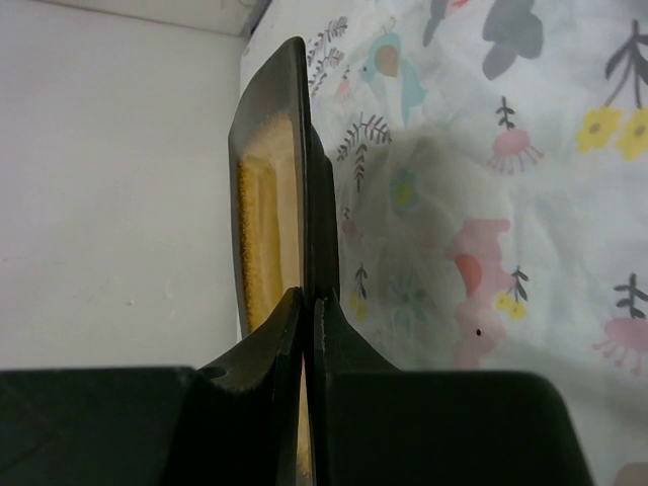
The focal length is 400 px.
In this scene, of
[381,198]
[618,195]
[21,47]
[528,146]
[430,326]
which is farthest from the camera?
[21,47]

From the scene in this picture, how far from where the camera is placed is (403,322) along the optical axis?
0.225 meters

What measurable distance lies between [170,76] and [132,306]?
392mm

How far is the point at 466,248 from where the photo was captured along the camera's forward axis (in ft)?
0.583

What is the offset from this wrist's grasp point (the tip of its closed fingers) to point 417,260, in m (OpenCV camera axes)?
(0.054, -0.011, 0.062)

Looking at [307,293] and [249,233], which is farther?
[249,233]

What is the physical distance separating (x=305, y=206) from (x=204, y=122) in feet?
2.054

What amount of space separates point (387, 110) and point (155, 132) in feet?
1.785

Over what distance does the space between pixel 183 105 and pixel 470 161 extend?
61.7cm

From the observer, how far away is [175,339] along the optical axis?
2.325 ft

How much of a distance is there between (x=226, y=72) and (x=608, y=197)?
0.688 meters

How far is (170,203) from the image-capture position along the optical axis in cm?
68.2

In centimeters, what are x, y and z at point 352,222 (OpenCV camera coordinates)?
(1.9, -1.6, 27.8)

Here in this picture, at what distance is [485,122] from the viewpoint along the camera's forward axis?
0.547 ft

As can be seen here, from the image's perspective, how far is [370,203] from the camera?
0.839 ft

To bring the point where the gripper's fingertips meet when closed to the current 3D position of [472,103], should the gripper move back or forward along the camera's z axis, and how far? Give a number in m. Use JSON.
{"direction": "forward", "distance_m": 0.024}

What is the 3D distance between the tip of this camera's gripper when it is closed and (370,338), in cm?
12.4

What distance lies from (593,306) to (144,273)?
2.232 ft

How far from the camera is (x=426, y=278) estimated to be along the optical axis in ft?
0.670

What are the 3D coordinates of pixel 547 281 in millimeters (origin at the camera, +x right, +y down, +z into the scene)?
(79, 13, 141)

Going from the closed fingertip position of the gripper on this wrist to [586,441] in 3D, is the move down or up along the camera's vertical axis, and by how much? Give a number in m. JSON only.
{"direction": "down", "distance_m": 0.045}

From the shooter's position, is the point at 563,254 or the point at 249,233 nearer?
the point at 563,254

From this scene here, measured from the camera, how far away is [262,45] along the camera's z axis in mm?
547

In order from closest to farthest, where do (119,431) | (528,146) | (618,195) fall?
1. (119,431)
2. (618,195)
3. (528,146)

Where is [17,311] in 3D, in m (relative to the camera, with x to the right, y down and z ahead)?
(-0.483, 0.103, 0.620)

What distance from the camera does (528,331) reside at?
148 millimetres

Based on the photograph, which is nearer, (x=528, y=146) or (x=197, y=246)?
(x=528, y=146)
